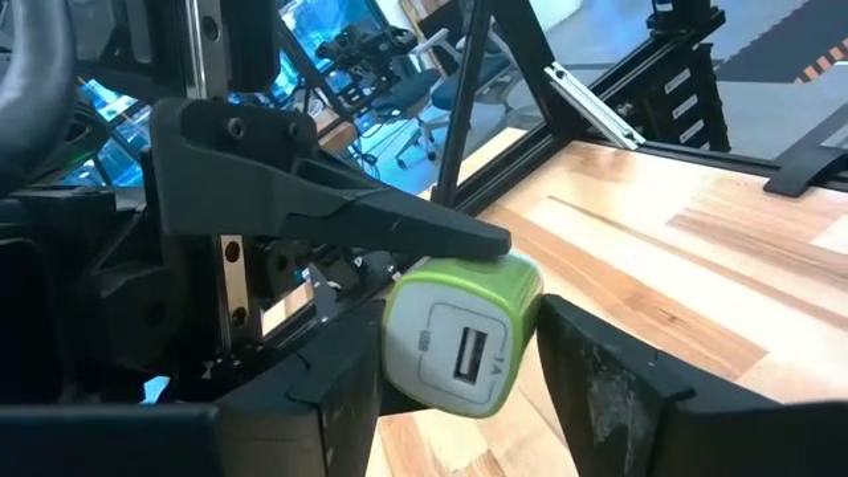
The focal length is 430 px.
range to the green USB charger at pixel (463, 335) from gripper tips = 1 in
